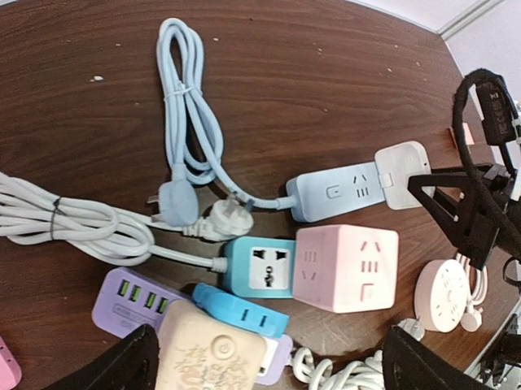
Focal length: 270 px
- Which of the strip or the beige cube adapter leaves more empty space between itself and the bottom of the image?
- The strip
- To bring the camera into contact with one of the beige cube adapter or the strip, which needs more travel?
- The strip
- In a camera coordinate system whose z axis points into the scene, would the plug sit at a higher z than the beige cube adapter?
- Yes
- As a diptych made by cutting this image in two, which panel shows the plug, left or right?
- Right
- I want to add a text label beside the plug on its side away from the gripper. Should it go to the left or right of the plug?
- Right
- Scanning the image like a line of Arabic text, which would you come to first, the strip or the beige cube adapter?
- The strip
